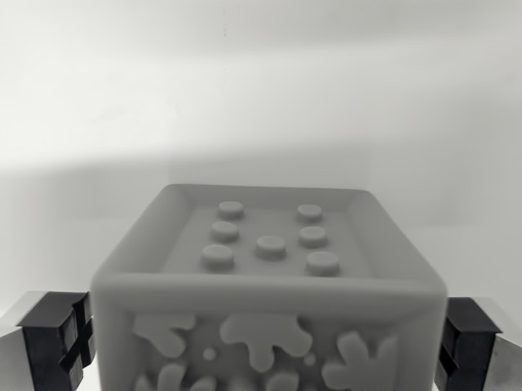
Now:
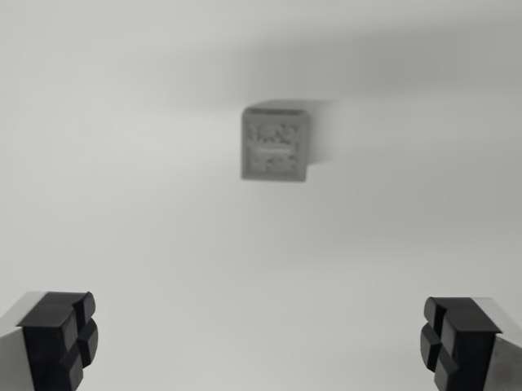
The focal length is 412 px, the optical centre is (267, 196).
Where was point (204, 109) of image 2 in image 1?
[27, 192]
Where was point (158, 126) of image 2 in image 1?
out of view
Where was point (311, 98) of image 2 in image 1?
[390, 153]
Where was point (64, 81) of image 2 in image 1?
out of view
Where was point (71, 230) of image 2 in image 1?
out of view
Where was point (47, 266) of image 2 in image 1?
out of view
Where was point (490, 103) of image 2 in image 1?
out of view
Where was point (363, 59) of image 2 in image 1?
out of view
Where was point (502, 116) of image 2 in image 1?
out of view
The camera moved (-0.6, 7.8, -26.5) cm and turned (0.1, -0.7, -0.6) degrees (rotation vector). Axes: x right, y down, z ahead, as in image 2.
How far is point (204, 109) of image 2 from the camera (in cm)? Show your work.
Match in image 1: (27, 192)
Lens distortion: small
With the camera's turn undone = (27, 192) rotated by (-0.1, 0.7, 0.6) degrees = (34, 190)
Disparity in x = 34 - 204 = -170 px
Pixels from centre = 34 - 267 = -233 px
Depth = (focal length * move right - pixels from centre * move ahead) / disparity = (412 * (-0.6) - (-233) * (-26.5)) / (-170) = (-247.2 - 6174.5) / (-170) = -6421.7 / (-170) = 37.8 cm
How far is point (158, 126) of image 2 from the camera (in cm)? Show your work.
Match in image 1: out of view, so can't triangulate
Depth by eye: about 38.4 cm
